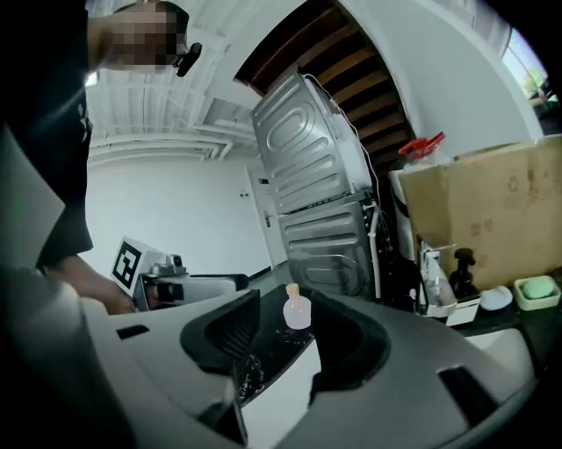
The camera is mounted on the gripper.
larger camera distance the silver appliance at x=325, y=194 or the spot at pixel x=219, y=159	the spot at pixel x=219, y=159
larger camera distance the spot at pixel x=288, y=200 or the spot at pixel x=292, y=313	the spot at pixel x=288, y=200
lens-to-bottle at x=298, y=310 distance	29.1 centimeters
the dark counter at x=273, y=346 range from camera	24.2 centimeters
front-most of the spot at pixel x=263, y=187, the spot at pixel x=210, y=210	the spot at pixel x=210, y=210
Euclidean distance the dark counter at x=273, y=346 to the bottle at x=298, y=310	10.5 centimeters
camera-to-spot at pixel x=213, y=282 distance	12.9 centimeters
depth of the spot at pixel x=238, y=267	205.7 centimeters
